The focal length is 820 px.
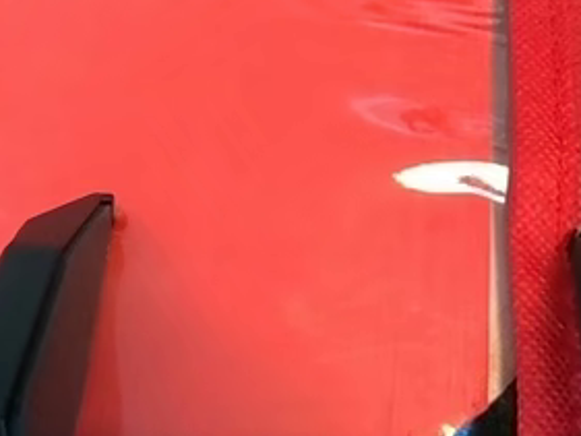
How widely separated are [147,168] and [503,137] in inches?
2.28

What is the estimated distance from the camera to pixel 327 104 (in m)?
0.133

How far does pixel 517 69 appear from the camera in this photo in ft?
0.449

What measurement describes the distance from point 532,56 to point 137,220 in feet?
0.234

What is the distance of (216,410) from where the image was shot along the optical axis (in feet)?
0.383

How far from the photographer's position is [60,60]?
5.05 inches

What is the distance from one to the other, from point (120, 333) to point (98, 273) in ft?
0.037

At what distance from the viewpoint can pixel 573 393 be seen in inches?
4.79

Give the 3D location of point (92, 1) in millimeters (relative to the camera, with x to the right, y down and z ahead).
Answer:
(-33, -36, 133)

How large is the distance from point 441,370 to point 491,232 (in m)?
0.024

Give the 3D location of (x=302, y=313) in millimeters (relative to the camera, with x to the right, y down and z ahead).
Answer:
(2, 14, 123)

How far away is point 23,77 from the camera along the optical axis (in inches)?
4.98

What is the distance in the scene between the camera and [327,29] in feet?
0.447

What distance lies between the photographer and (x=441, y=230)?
12.9 centimetres

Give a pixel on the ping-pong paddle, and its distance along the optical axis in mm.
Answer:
(69, 96), 126 mm
